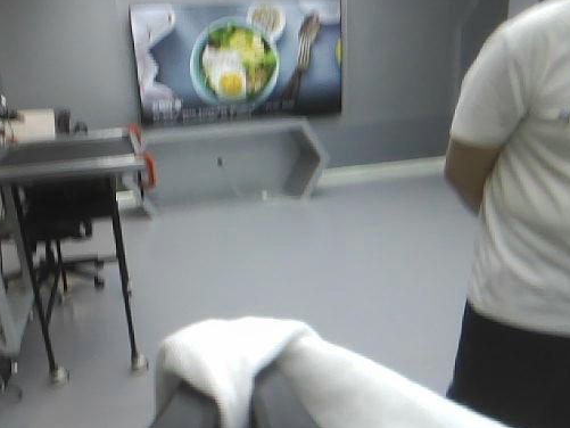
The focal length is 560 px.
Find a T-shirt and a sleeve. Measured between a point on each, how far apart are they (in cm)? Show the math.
T-shirt: pixel (530, 89), depth: about 100.8 cm
Sleeve: pixel (493, 104), depth: about 105.3 cm
Difference in the image plane: about 4.8 cm
Depth difference = 105.3 - 100.8 = 4.5 cm
Total distance = sqrt(difference in the image plane^2 + depth difference^2) = sqrt(4.8^2 + 4.5^2) = 6.6 cm
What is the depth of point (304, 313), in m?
3.02
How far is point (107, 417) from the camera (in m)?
2.34
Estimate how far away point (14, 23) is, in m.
4.40
